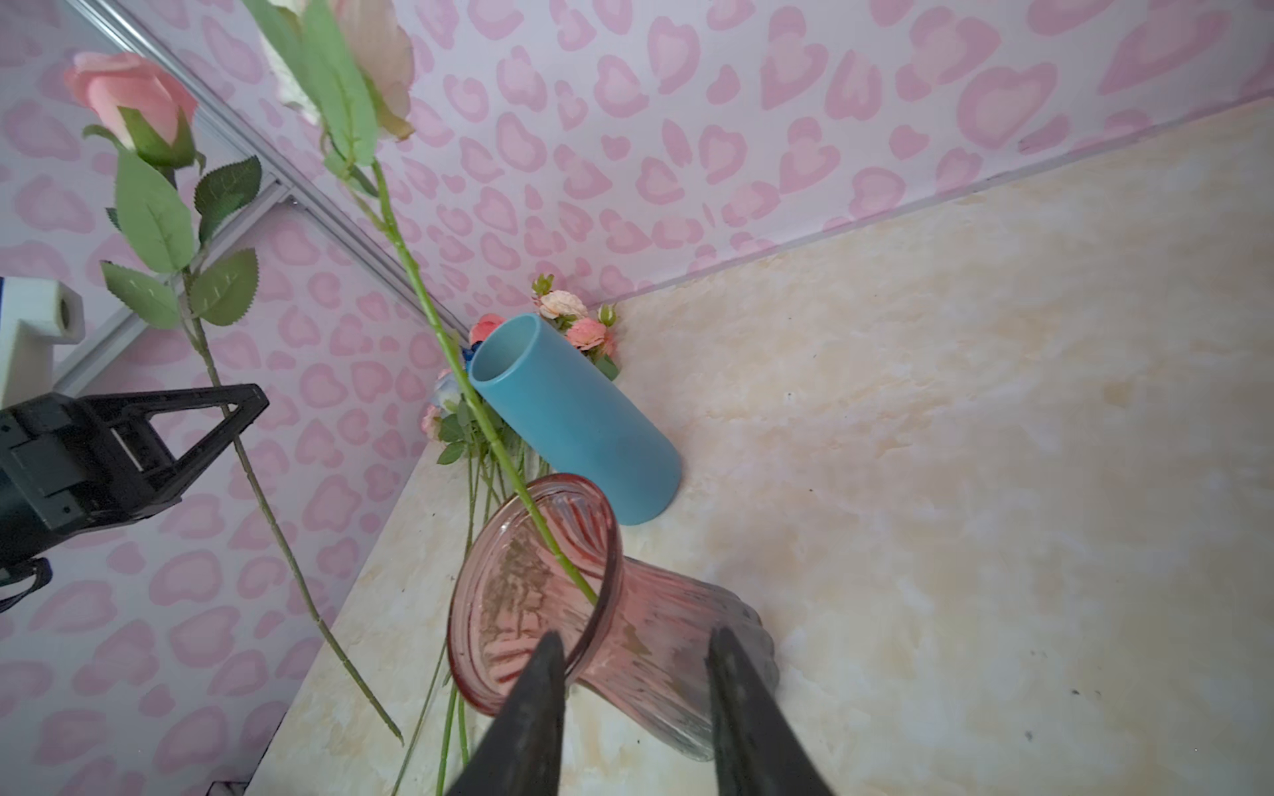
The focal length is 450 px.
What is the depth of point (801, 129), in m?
0.486
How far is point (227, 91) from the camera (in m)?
0.640
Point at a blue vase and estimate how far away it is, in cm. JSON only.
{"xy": [572, 416], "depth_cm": 35.0}
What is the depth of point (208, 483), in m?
0.627
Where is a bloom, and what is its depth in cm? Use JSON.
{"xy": [117, 81], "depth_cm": 26.6}
